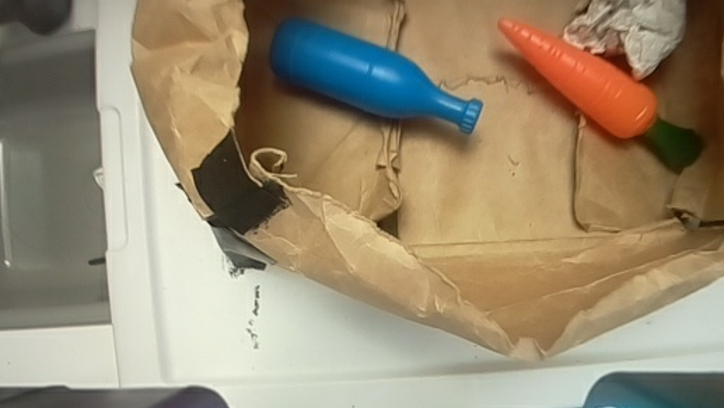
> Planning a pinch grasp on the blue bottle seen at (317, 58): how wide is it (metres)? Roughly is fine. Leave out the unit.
0.03
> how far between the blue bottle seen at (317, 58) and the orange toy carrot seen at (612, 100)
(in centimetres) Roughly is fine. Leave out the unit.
16
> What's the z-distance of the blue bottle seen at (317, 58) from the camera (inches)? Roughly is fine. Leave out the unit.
9
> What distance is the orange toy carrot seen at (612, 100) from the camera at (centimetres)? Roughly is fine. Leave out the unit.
24
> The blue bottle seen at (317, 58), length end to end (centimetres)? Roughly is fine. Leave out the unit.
11
